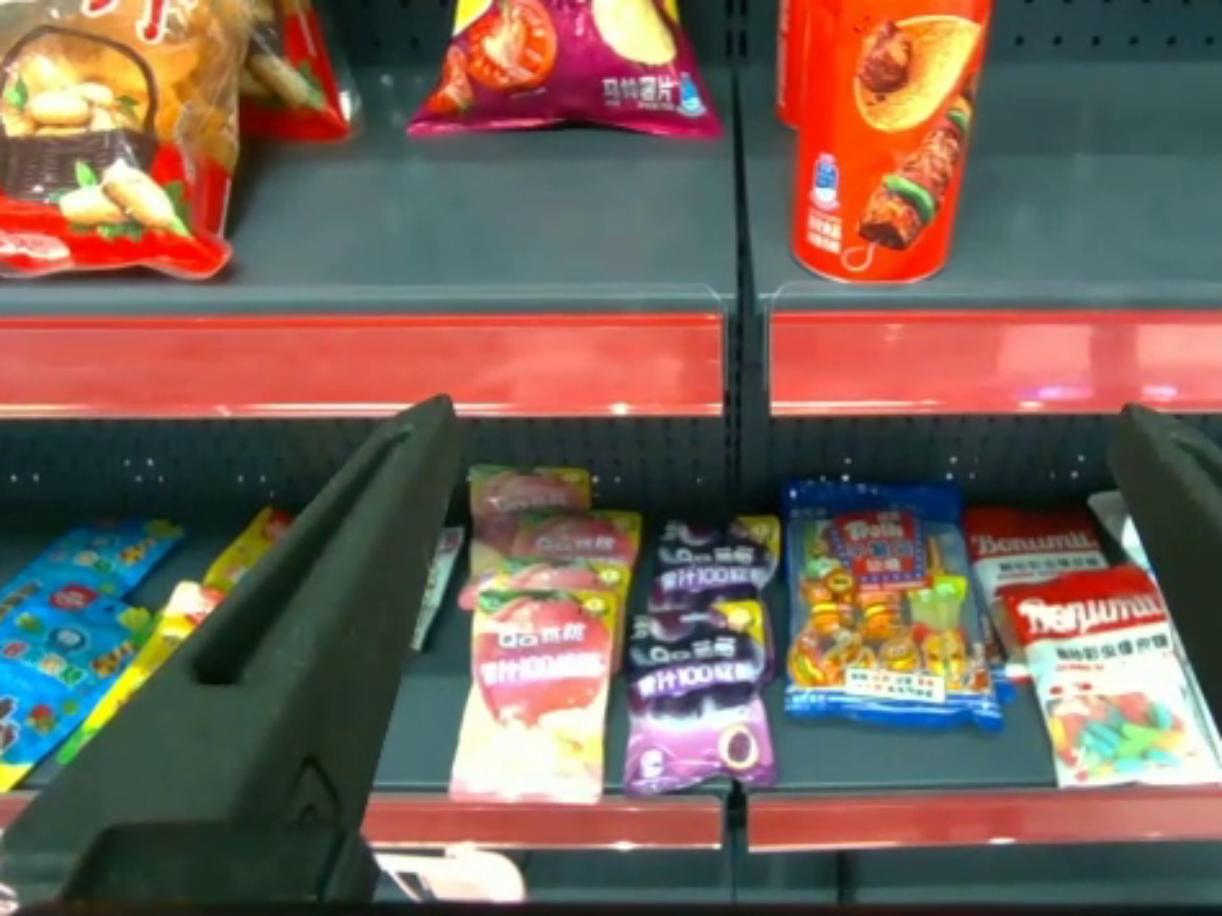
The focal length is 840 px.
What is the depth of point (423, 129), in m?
0.464
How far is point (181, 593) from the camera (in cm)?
74.9
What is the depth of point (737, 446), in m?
0.772
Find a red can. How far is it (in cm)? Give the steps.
Pixel: (886, 122)
Edges: (798, 125), (967, 139)
Apparent size = √((967 − 798)² + (139 − 125)²) = 170 px
True size ≈ 6.3 cm
Depth = focal length × true size ÷ apparent size = 840 × 6.3 ÷ 170 = 31.1 cm
